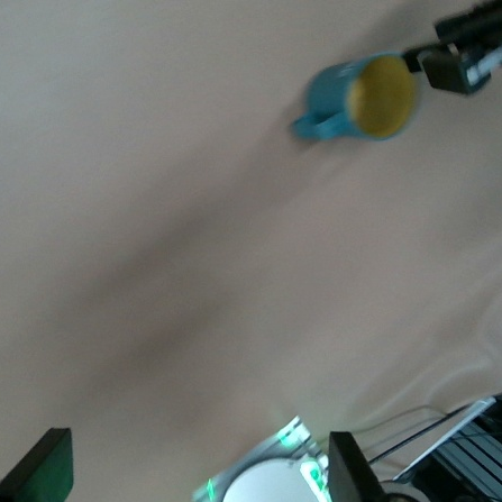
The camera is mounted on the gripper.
Q1. To centre the cup in a zoomed-in view, which direction should the image itself be dragged, right or left?
A1. Left.

Q2. Is a rightward sweep from the image centre the one that risks meeting the cup?
A2. Yes.

